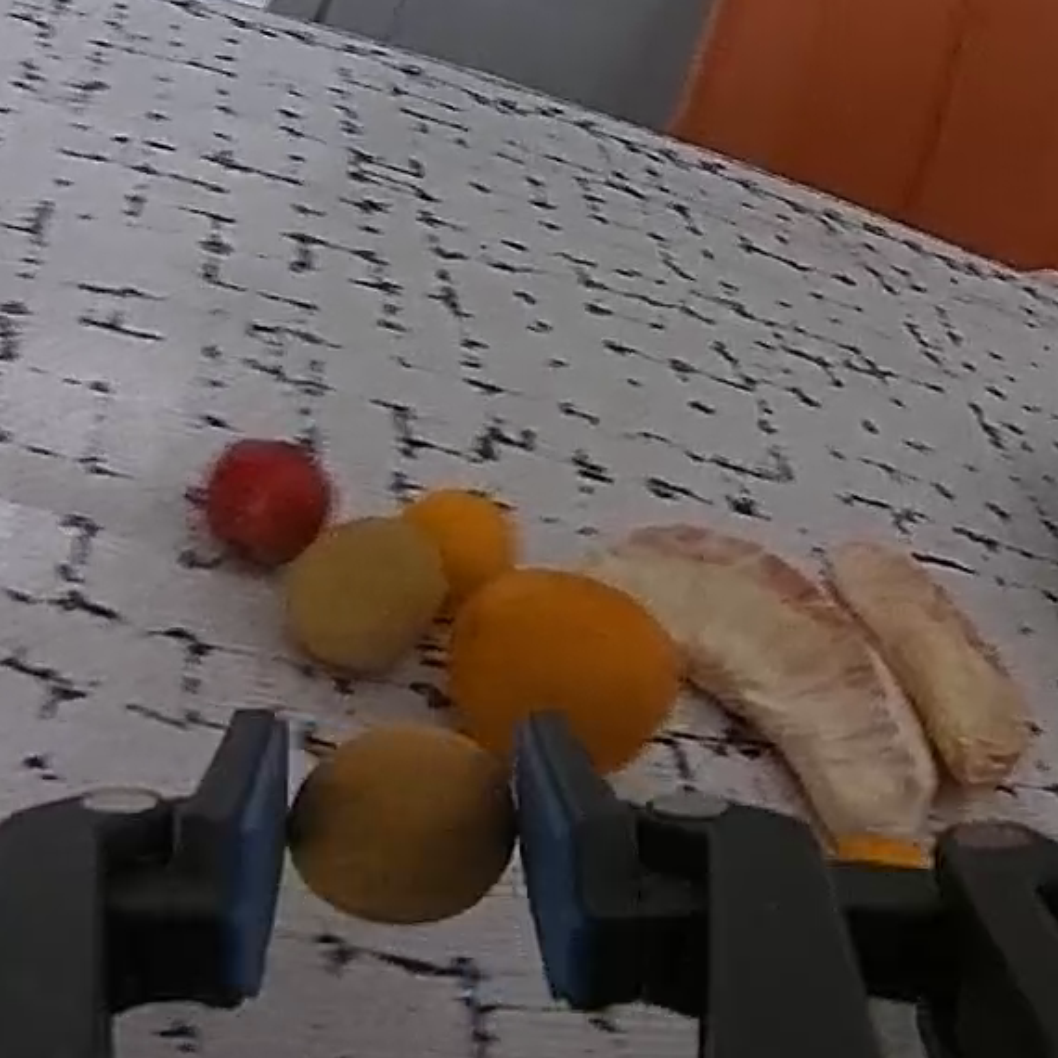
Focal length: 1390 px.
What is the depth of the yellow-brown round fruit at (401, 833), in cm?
14.4
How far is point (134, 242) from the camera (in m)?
0.338
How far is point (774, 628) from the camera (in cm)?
27.1
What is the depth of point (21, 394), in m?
0.266
